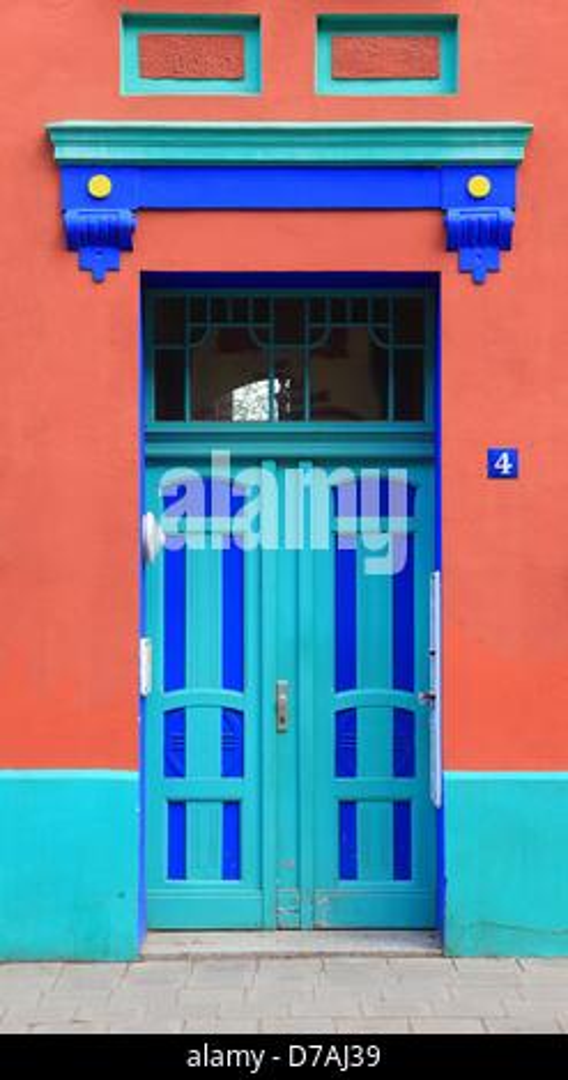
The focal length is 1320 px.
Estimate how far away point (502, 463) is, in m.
5.953
